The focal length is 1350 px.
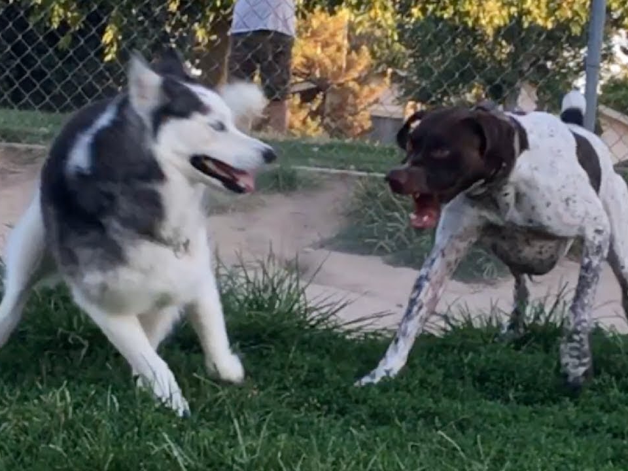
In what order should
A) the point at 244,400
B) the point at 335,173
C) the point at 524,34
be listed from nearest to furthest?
1. the point at 244,400
2. the point at 335,173
3. the point at 524,34

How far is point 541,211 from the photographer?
447 centimetres

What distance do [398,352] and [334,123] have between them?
2507cm

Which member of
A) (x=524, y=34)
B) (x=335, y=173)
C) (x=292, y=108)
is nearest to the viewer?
(x=335, y=173)

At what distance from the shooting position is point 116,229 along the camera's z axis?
12.8 feet

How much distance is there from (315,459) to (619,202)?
7.48 ft

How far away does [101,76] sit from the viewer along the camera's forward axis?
1358 cm

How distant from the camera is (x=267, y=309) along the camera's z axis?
524 cm

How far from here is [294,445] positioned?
127 inches

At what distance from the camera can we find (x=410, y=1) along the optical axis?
10.6m

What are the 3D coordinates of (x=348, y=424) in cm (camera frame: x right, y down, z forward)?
(10, 55, 394)

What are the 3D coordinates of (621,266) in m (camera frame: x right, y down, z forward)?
(1.18, 0.12, 5.20)

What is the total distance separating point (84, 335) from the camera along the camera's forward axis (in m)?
4.73

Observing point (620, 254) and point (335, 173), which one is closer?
point (620, 254)

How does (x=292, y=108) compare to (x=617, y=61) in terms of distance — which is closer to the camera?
(x=617, y=61)

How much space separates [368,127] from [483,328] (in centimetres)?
2538

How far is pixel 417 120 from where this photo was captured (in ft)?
14.7

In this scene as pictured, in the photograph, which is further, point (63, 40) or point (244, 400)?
point (63, 40)

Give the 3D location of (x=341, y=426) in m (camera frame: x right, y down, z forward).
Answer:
(0.08, 0.54, 3.86)

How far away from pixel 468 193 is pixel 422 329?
3.08ft

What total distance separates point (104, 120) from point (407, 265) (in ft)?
11.1

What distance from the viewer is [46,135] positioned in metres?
9.53

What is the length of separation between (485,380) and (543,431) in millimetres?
748
